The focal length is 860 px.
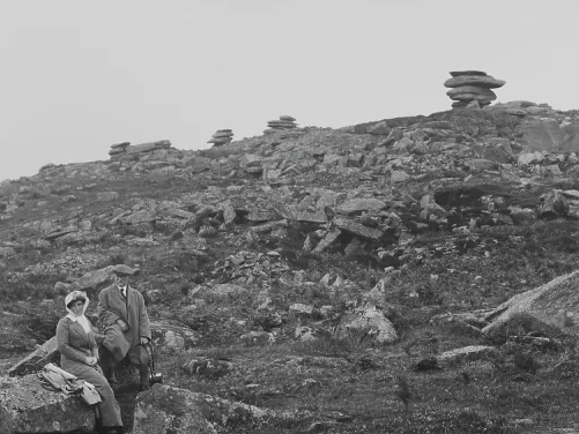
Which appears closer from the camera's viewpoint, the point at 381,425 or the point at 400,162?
the point at 381,425

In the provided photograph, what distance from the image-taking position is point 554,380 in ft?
57.6

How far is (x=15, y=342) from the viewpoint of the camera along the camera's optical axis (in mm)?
24879

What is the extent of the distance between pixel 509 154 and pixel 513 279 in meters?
23.5

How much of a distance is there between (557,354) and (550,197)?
20.7m

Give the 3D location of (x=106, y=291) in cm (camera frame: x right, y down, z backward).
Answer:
(-390, 159, -1817)

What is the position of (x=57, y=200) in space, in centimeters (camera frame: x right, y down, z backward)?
(-1605, -116, -5882)

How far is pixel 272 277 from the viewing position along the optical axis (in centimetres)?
3283

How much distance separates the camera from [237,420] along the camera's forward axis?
15.1m

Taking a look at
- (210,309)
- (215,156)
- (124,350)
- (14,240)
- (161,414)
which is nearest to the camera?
(161,414)

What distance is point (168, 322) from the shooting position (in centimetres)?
2630

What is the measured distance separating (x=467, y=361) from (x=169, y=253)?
70.5 feet

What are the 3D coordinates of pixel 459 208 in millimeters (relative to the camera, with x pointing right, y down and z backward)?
(7769, -394, -39365)

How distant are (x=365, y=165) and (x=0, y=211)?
2547 cm

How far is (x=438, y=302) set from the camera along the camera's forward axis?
2736 cm

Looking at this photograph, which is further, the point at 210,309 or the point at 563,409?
the point at 210,309

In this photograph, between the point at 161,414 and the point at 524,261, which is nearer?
the point at 161,414

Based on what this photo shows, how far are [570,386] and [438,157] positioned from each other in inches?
1349

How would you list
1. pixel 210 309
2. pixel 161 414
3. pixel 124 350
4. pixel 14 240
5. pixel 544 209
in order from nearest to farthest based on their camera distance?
pixel 161 414
pixel 124 350
pixel 210 309
pixel 544 209
pixel 14 240

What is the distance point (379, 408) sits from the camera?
16153 millimetres

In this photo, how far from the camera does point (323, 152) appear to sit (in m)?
57.5

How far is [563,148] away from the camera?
54.2 meters

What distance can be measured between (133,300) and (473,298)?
13.2 metres
